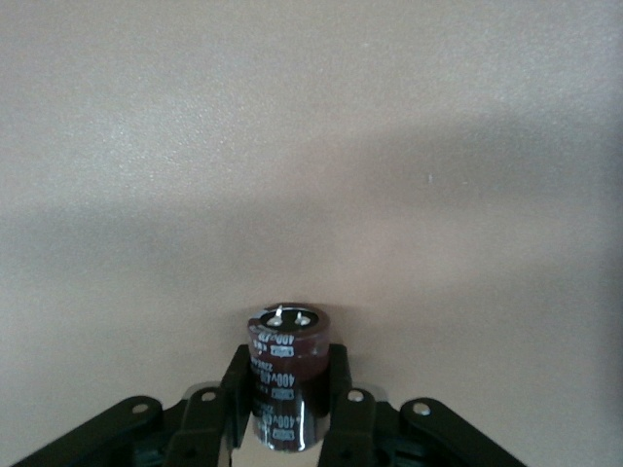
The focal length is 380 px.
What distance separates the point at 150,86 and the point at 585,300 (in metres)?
0.183

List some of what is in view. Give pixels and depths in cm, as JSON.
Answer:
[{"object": "dark brown capacitor", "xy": [284, 375], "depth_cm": 12.2}]

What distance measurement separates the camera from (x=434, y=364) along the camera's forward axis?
154mm

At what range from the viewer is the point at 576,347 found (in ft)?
0.478

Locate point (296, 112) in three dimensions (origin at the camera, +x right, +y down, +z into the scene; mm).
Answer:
(-7, -46, 138)

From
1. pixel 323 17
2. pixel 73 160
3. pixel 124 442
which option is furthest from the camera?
pixel 73 160

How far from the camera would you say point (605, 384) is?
0.148 meters

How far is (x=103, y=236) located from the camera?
15.8cm

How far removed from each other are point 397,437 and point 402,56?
0.121 m

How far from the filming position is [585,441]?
15.4cm

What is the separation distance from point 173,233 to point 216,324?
1.68 inches

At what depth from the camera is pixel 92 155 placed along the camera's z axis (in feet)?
0.493

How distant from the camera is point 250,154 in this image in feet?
0.469

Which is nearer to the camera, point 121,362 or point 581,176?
point 581,176

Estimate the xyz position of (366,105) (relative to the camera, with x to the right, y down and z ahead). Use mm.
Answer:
(18, -47, 134)

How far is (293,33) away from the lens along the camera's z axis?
132 millimetres

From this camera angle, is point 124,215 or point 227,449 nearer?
point 227,449

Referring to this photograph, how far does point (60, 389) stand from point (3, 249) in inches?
2.79
